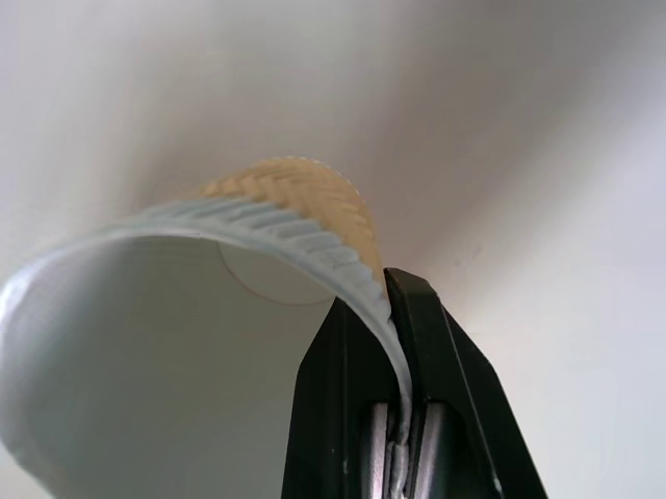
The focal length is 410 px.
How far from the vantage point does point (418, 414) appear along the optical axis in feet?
0.193

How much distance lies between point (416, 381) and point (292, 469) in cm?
2.1

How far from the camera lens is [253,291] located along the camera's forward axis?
0.131m

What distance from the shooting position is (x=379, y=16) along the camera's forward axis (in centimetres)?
14.5

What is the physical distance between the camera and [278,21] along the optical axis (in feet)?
0.494

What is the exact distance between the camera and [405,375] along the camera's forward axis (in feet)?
0.202

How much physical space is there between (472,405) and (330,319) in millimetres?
26

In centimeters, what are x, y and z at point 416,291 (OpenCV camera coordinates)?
(1.5, 0.7, 7.2)

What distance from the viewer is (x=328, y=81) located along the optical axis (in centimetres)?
15.5

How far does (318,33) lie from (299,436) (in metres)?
0.141

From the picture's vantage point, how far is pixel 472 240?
0.518 feet

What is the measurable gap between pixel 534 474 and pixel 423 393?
0.058 feet

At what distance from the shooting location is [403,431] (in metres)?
0.062

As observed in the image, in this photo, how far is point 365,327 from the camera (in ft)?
0.221

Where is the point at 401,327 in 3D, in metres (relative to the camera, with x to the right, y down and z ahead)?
(0.011, 0.012, 0.067)

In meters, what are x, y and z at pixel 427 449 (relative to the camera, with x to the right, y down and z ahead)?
(0.013, 0.029, 0.059)
